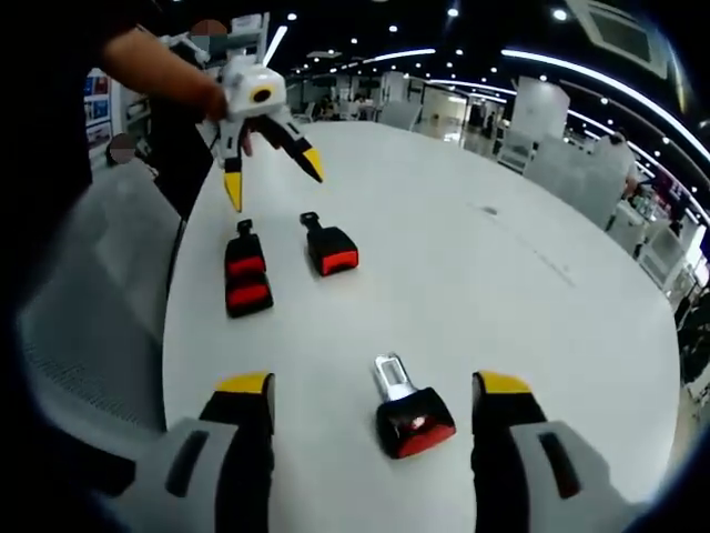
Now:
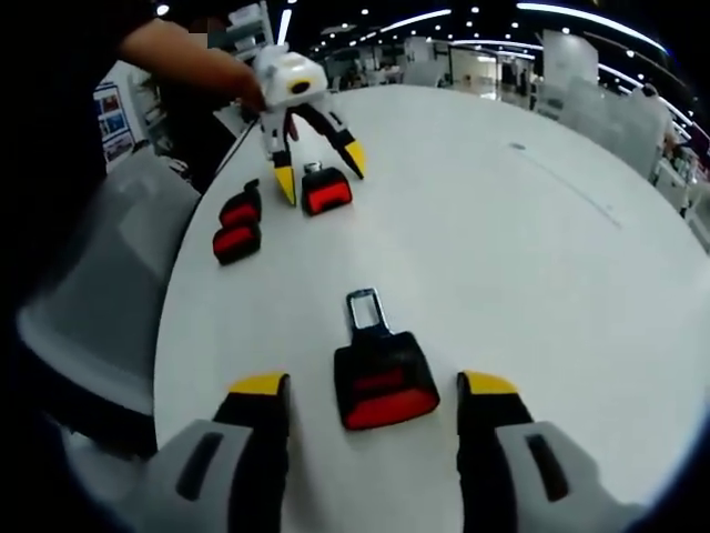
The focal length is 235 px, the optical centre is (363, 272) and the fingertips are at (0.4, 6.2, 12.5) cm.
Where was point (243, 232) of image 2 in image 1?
[260, 290]
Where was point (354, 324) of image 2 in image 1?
[384, 382]
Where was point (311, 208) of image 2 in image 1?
[322, 269]
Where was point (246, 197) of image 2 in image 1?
[249, 244]
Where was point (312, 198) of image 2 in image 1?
[325, 261]
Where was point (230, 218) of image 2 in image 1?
[237, 268]
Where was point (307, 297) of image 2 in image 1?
[334, 358]
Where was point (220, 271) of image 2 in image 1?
[231, 323]
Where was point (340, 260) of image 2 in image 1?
[355, 325]
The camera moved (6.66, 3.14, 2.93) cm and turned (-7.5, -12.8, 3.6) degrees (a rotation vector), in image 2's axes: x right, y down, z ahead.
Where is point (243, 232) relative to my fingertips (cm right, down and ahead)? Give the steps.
Match in image 1: (260, 290)
Lens distortion: too large to triangulate
Estimated depth ≈ 20.7 cm
Right of the camera ≈ -11.8 cm
Down from the camera ≈ -3.9 cm
From the fingertips = (right, down, depth) - fingertips = (-11.8, -3.9, 20.7) - (0.4, 6.2, 12.5) = (-12.2, -10.1, 8.2) cm
Between the fingers? no
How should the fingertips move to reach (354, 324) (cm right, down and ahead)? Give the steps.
Match in image 1: (384, 382)
Lens distortion: small
With the camera's turn undone = (384, 382) rotated by (7.5, 12.8, -3.6) degrees = (442, 348)
Parallax in x = 442 - 354 = 88 px
Pixels from centre = 442 - 363 = 79 px
Depth = (focal length · move right - pixels from centre · move ahead) / parallax = (235 · 6.66 - 79 · 2.93) / 88 = (1565.1 - 231.47) / 88 = 1333.63 / 88 = 15.2 cm
Right of the camera = (x - centre x) · depth / focal length = (354 - 363) · 15.2 / 235 = -0.6 cm
Down from the camera = (y - centre y) · depth / focal length = (324 - 272) · 15.2 / 235 = 3.4 cm
From the fingertips = (right, down, depth) - fingertips = (-0.6, 3.4, 15.2) - (0.4, 6.2, 12.5) = (-1.0, -2.8, 2.7) cm
Between the fingers? no
